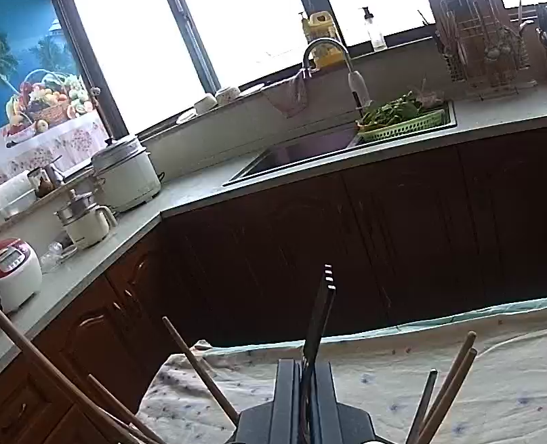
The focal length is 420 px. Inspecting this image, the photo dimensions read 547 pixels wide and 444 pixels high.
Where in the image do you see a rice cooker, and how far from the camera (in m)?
(7, 266), 1.134 m

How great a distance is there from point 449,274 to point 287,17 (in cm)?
134.8

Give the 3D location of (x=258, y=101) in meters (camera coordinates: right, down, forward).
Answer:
(-0.070, -0.539, 1.811)

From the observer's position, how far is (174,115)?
86.31 inches

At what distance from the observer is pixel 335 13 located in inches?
66.59

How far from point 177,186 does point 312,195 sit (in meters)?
0.808

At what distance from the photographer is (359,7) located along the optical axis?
1636 millimetres

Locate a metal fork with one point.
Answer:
[321,314]

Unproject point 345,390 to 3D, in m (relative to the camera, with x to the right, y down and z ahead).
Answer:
(0.083, 0.196, 0.456)

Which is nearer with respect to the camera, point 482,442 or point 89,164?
point 482,442

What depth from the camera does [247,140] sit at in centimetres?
191.6

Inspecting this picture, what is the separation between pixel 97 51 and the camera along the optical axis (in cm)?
220.3

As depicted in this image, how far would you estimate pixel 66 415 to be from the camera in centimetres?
101.3

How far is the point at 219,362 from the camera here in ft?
1.981

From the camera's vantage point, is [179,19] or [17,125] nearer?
[17,125]

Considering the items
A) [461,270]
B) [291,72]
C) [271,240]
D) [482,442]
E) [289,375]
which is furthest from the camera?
[291,72]

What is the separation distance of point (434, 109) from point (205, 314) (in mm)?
1178

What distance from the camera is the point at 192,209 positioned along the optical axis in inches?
58.62

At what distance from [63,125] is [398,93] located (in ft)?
5.524
